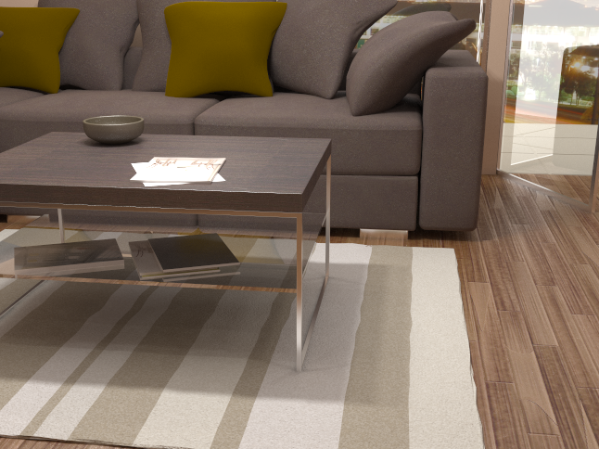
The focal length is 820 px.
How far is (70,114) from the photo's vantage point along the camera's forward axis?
380 centimetres

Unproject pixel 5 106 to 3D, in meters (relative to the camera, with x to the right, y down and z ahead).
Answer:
(-1.43, -0.57, 3.99)

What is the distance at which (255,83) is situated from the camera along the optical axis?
4.17 meters

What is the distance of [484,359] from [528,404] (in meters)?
0.30

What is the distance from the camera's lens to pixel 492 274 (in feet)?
10.9

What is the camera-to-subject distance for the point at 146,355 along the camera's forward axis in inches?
101

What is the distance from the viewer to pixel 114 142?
2.97 m

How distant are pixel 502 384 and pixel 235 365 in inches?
31.5

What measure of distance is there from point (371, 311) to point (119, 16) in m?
2.59

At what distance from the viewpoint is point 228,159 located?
2752 millimetres

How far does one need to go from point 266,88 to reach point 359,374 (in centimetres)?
210

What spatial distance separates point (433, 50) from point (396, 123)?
36 centimetres

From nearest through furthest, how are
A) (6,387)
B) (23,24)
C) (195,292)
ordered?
1. (6,387)
2. (195,292)
3. (23,24)

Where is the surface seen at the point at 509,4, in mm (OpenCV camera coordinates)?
(1203, -1260, 4787)

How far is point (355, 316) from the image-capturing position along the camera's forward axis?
9.42 ft

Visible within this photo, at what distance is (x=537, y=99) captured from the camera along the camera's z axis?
462 cm

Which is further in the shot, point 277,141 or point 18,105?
point 18,105

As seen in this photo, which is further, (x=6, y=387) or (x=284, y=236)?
(x=284, y=236)

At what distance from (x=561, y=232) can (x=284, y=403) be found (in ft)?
6.95

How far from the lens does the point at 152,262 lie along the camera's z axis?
258 cm

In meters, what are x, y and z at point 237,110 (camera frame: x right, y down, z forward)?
(-0.28, -0.52, 3.81)

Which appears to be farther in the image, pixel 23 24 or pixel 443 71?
pixel 23 24

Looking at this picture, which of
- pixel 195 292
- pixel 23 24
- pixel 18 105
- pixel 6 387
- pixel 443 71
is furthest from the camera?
pixel 23 24
